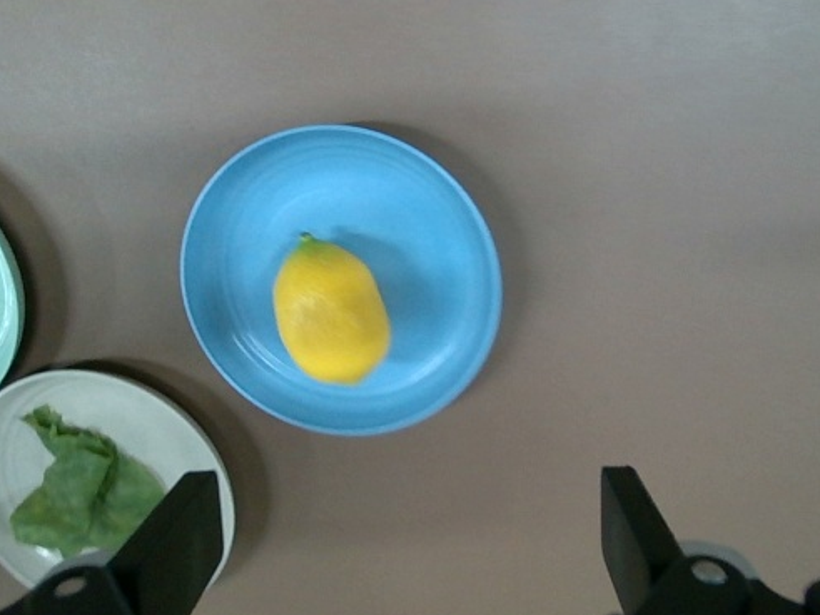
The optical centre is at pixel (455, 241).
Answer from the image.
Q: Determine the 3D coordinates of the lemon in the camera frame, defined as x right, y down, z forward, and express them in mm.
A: (-67, 47, 359)
